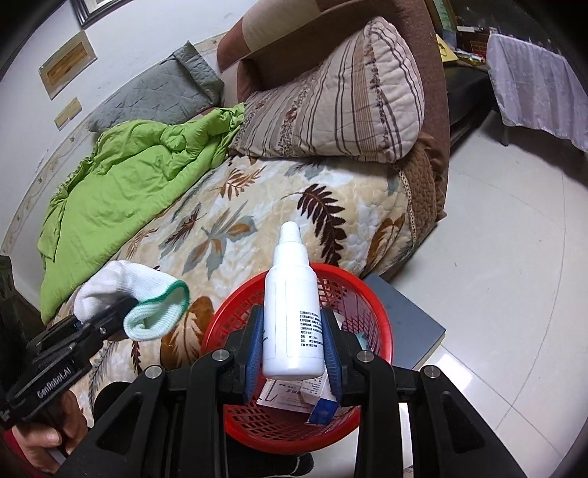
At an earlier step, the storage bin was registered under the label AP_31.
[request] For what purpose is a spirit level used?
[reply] A spirit level is used to check whether a surface is horizontal or vertical.
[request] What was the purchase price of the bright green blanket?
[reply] Cannot be determined from the photo.
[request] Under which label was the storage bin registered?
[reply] The storage bin was registered under the label AP_31.
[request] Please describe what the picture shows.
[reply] The picture shows a white bottle held by a gripper above a red basket on a pale tiled floor, beside a bed with leaf-patterned bedding, pillows and a green blanket, while a white cloth item with green trim is held at the left.
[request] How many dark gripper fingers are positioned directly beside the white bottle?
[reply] There are two dark gripper fingers beside the white bottle.
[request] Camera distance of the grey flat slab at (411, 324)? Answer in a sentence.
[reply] The depth at the grey flat slab at (411, 324) is 33.3 centimetres.
